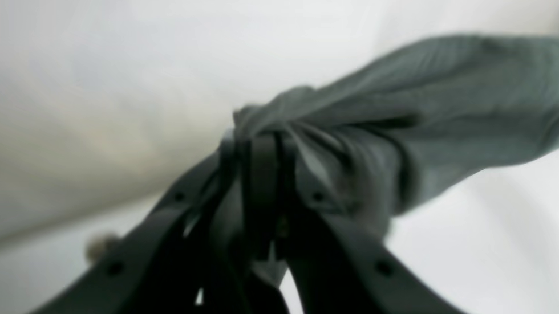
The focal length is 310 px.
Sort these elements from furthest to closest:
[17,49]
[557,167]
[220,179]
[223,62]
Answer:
[557,167]
[223,62]
[17,49]
[220,179]

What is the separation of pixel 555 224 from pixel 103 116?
82.6 centimetres

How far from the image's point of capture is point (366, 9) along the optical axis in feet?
1.896

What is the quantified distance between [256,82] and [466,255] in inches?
18.66

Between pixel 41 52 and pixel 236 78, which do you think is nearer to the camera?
pixel 41 52

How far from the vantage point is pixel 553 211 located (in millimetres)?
631

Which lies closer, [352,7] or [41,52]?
[41,52]

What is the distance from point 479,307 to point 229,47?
0.566 m

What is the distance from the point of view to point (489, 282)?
0.525 meters

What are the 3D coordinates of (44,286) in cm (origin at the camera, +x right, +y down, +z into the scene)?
(-35.6, 19.7, 43.2)

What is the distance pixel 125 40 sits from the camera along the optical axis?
41.1 centimetres

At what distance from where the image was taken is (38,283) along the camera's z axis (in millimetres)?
433

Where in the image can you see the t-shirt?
[453, 95]

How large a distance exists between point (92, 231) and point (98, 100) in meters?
0.222

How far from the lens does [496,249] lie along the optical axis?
1.855 feet

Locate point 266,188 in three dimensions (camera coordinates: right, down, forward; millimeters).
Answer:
(-5, 10, 100)

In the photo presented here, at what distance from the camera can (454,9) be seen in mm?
698

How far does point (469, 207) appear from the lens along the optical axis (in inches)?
24.38
